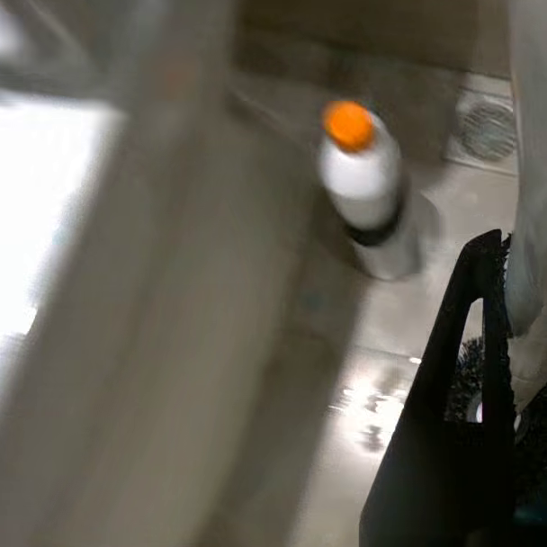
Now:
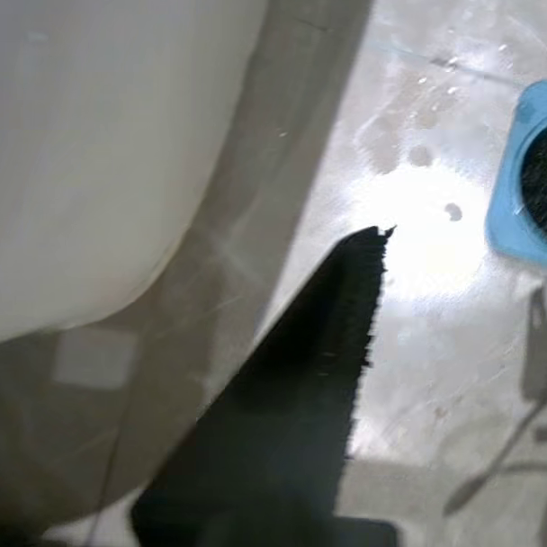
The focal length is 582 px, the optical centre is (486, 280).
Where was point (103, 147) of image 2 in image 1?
[160, 474]
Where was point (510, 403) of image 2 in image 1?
out of view
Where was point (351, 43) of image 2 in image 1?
[343, 348]
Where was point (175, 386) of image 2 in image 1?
out of view
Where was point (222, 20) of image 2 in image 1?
[247, 349]
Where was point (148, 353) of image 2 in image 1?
out of view
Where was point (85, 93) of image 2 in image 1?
[157, 442]
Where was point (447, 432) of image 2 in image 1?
out of view
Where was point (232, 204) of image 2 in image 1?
[245, 487]
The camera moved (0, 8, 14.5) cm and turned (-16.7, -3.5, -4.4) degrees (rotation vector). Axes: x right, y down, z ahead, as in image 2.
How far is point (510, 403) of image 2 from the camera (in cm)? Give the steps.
In image 1: out of view, so can't triangulate
Depth by eye: about 52.3 cm
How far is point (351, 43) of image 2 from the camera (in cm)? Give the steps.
In image 1: (343, 348)
Lens distortion: small
Corrected for the turn = (343, 348) rotated by (16.7, 3.5, 4.4) degrees = (381, 167)
Shift in y = 167 - 43 = 124 px
Pixels from centre = 167 - 280 = -113 px
Depth = (focal length * move down - pixels from centre * move ahead) / shift = (582 * 8 - (-113) * 14.5) / 124 = (4656 - (-1638.5)) / 124 = 6294.5 / 124 = 50.8 cm
